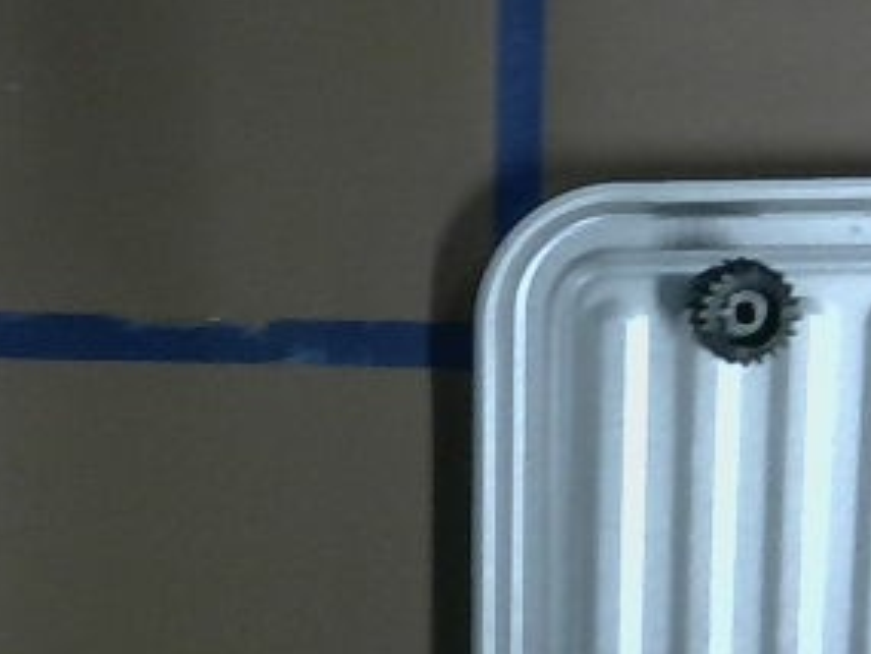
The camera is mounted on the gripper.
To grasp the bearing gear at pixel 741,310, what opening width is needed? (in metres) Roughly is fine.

About 0.02 meters

